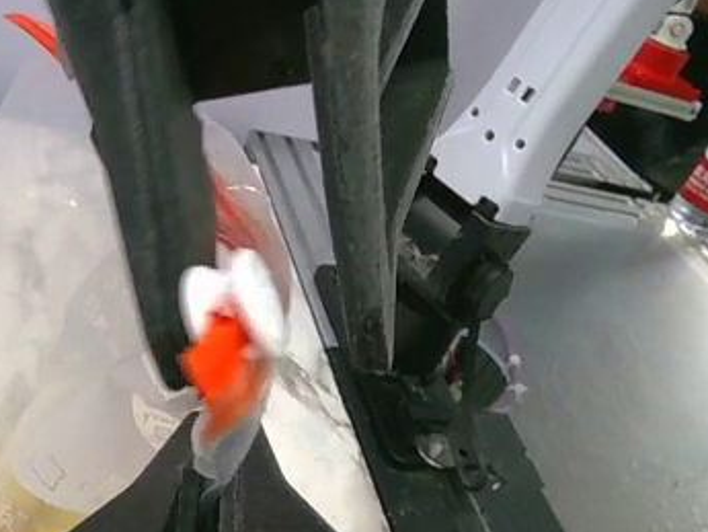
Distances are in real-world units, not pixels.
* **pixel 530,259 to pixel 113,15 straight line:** 72.7 cm
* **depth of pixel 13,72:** 66.4 cm
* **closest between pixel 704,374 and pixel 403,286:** Pixel 403,286
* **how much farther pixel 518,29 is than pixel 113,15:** 68.6 cm
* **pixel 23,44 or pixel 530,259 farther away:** Pixel 530,259
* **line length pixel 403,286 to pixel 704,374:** 37.5 cm
